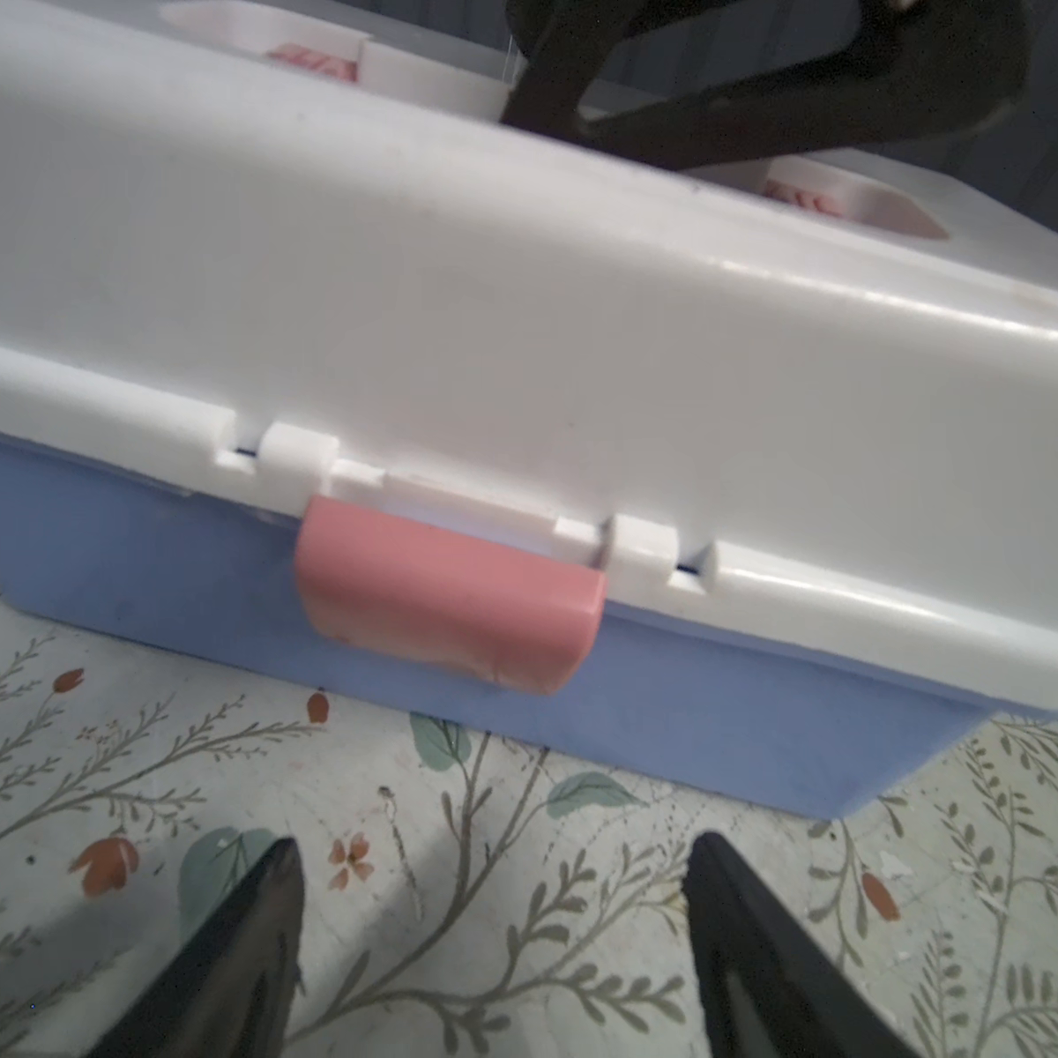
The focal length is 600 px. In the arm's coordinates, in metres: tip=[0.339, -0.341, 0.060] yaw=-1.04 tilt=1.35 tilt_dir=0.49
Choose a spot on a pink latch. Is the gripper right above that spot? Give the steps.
Pink latch: at (444, 596)
Going straight down, the gripper lands at: (452, 975)
Gap right in the image ≈ -0.012 m
Gap up in the image ≈ 0.029 m
Image right, in the arm's axes = (cos(yaw), sin(yaw)) = (cos(-1.04), sin(-1.04)) = (0.506, -0.862)
Image up, in the arm's axes = (-sin(yaw), cos(yaw)) = (0.862, 0.506)
Move = gap right * image right + gap up * image up = -0.012 * (0.506, -0.862) + 0.029 * (0.862, 0.506) = (0.019, 0.025) m
Goal = tip + move = (0.339, -0.341) + (0.019, 0.025) = (0.358, -0.316) m
Length of the move = sqrt(0.019^2 + 0.025^2) = 0.031 m
Lined up (within 0.02 m)? 0.031 >= 0.02, so no
